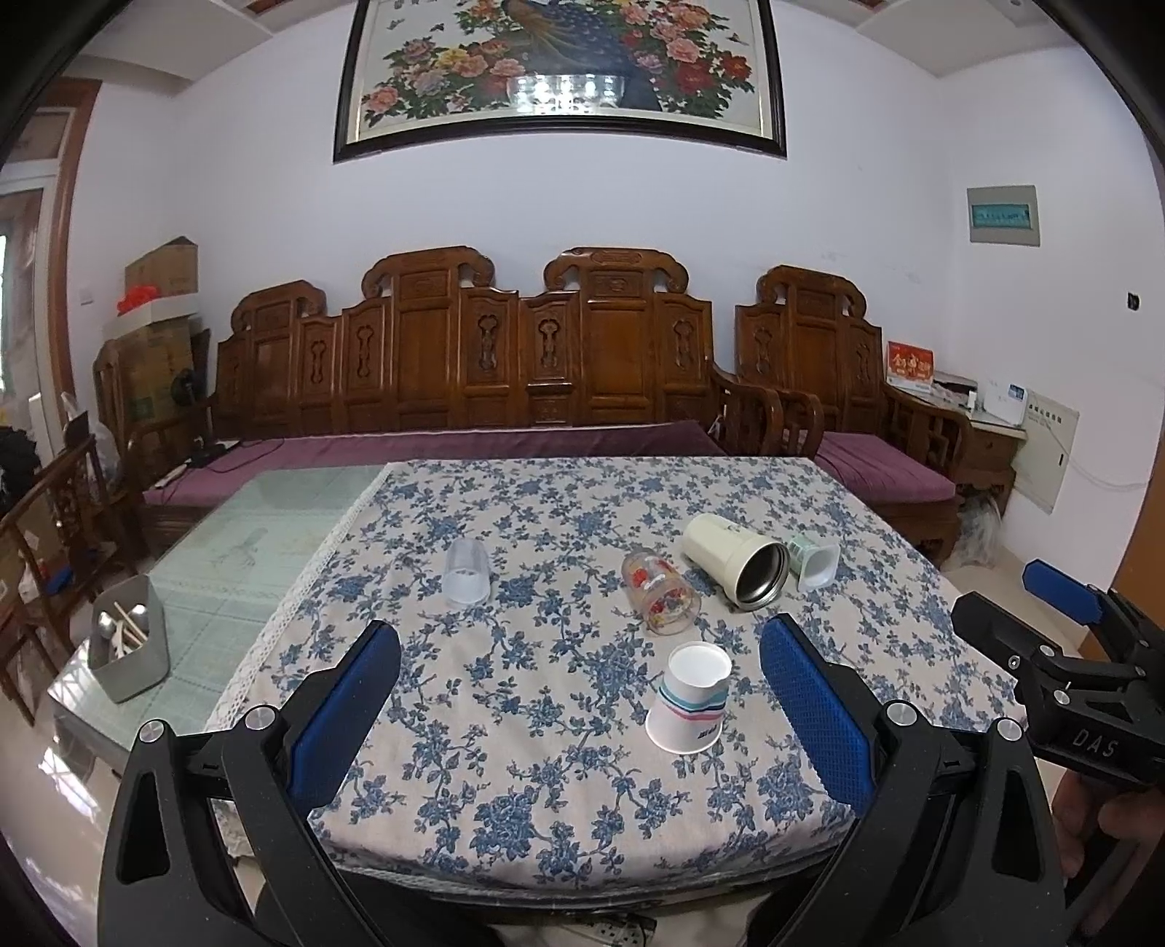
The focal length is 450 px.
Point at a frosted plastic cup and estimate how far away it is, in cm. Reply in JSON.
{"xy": [467, 560], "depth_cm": 51.4}
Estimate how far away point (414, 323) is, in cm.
149.9
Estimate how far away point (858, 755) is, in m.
0.060
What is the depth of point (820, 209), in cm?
137.2
